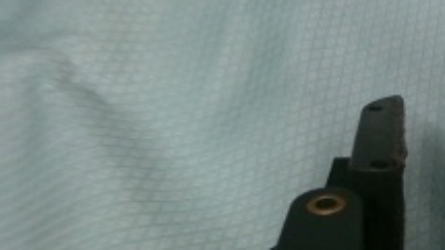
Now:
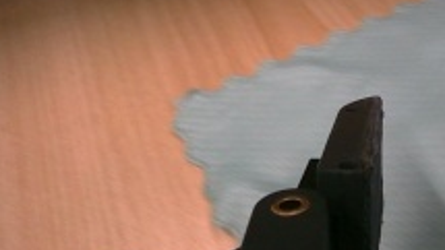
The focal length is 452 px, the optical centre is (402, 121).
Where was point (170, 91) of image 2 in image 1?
out of view
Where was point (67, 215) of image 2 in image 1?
out of view
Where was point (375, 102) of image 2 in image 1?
on the gripper
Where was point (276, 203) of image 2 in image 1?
on the gripper
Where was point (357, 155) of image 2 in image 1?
on the gripper
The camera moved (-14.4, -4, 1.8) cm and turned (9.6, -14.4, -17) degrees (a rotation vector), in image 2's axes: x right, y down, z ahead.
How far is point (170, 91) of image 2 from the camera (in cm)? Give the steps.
In image 1: out of view, so can't triangulate
Estimated depth ≈ 15.9 cm
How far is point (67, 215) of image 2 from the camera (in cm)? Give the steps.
In image 1: out of view, so can't triangulate
Estimated depth ≈ 13.5 cm
